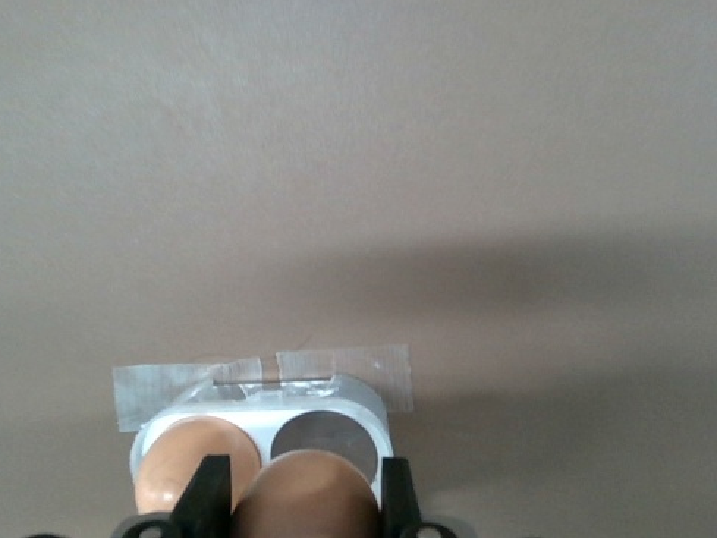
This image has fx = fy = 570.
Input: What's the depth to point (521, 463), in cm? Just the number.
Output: 25.2
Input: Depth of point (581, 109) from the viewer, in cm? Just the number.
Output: 22.8
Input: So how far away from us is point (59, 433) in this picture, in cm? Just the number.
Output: 25.9
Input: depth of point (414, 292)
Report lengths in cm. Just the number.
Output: 24.2
